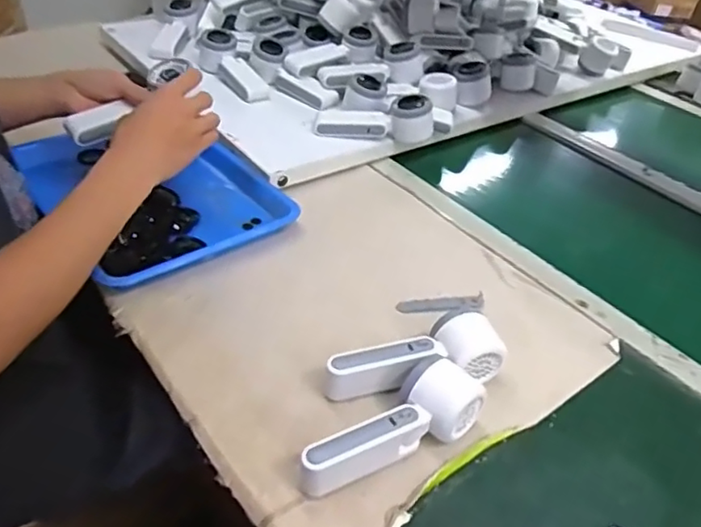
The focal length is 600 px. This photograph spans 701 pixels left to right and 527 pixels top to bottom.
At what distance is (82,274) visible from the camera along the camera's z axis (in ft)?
1.70

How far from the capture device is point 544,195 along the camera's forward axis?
87.6cm

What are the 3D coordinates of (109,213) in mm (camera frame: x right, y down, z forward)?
(-216, -44, 533)

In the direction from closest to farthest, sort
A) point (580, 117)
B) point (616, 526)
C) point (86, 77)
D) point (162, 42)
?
point (616, 526)
point (86, 77)
point (162, 42)
point (580, 117)

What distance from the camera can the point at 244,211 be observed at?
724 millimetres

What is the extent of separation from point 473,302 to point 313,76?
480 millimetres

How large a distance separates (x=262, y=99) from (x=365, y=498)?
2.119 feet

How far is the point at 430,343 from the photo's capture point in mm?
542

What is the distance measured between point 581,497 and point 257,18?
0.92 meters

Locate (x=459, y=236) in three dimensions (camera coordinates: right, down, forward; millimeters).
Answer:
(135, -33, 742)

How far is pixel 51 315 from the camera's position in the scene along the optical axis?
0.49 metres

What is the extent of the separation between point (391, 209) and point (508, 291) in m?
0.19

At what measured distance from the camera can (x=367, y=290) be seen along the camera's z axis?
2.136ft

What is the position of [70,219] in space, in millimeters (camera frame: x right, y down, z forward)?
(-236, -37, 502)

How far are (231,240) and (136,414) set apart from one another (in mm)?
233

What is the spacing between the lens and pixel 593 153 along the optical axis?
992 millimetres

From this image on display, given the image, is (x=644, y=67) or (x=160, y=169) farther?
(x=644, y=67)

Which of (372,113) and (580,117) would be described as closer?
(372,113)

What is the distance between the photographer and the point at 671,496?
48.9 cm

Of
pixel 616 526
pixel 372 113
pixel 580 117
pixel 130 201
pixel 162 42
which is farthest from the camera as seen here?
pixel 580 117

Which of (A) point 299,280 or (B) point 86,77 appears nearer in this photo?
(A) point 299,280

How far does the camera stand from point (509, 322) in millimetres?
636

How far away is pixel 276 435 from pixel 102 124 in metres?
0.43
